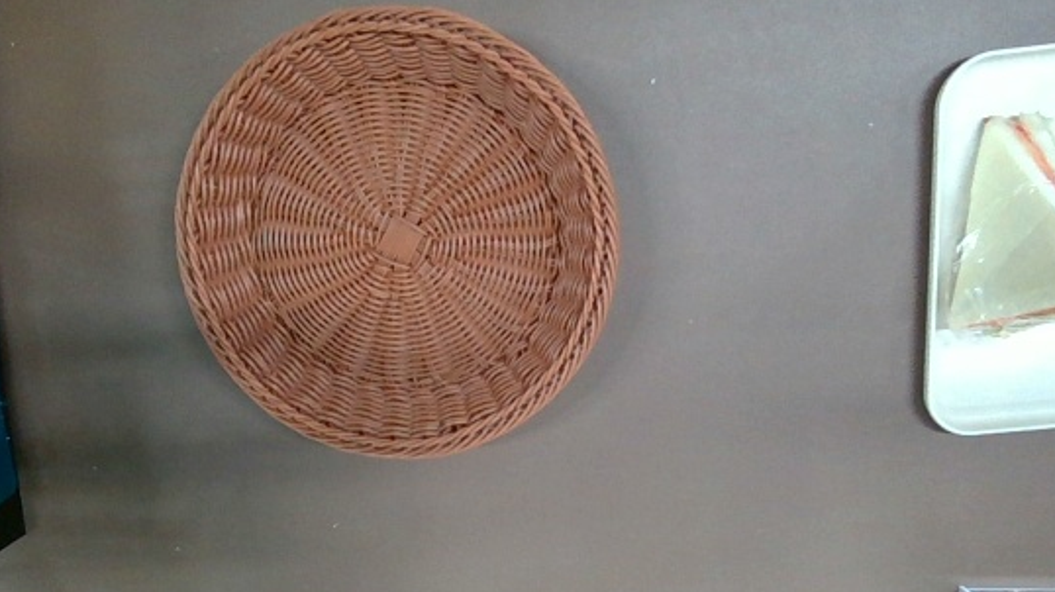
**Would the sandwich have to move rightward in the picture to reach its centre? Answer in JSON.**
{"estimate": "no"}

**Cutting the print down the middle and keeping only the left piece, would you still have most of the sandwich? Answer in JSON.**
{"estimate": "no"}

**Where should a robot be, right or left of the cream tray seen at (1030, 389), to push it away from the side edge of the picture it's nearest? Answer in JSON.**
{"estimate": "right"}

